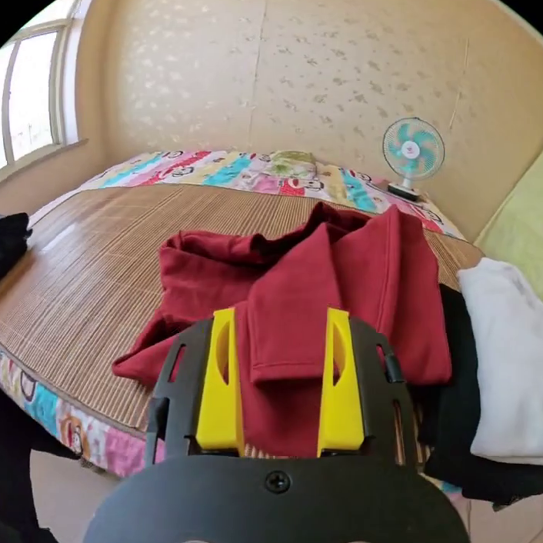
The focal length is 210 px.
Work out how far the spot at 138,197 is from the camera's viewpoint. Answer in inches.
26.3
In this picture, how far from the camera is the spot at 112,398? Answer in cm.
18.2
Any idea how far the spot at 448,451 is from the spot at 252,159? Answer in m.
1.343
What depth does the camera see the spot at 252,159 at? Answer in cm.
115.5
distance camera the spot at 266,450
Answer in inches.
6.2
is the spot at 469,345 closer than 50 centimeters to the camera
yep
